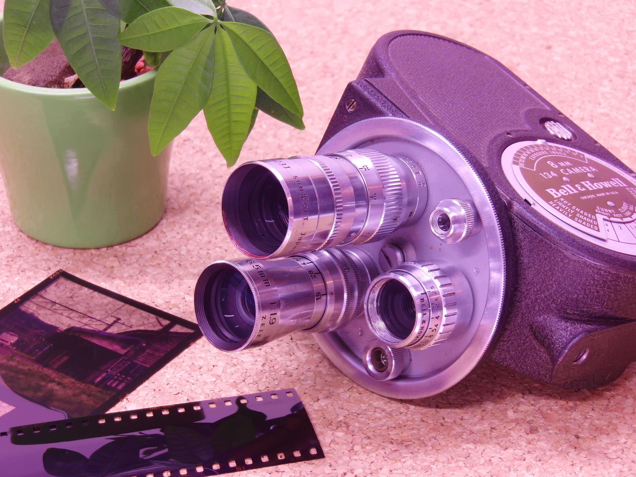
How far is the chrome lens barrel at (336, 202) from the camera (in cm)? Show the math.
Opposite edges: (222, 214), (427, 189)
Actual size: about 5.8 cm
Size in pixels = sqrt((427 - 222)^2 + (214 - 189)^2) = 207 px
Focal length: about 1650 px
Depth = focal length * actual size / size in pixels = 1650 * 5.8 / 207 = 46.2 cm
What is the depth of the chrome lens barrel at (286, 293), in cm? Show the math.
Opposite edges: (194, 295), (377, 275)
Actual size: about 5.4 cm
Size in pixels = sqrt((377 - 194)^2 + (295 - 275)^2) = 184 px
Depth = focal length * actual size / size in pixels = 1650 * 5.4 / 184 = 48.4 cm
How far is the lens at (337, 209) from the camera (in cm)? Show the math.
Opposite edges: (223, 214), (427, 188)
Actual size: about 5.8 cm
Size in pixels = sqrt((427 - 223)^2 + (214 - 188)^2) = 206 px
Depth = focal length * actual size / size in pixels = 1650 * 5.8 / 206 = 46.5 cm
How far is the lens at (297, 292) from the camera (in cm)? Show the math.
Opposite edges: (195, 296), (377, 274)
Actual size: about 5.4 cm
Size in pixels = sqrt((377 - 195)^2 + (296 - 274)^2) = 183 px
Depth = focal length * actual size / size in pixels = 1650 * 5.4 / 183 = 48.7 cm
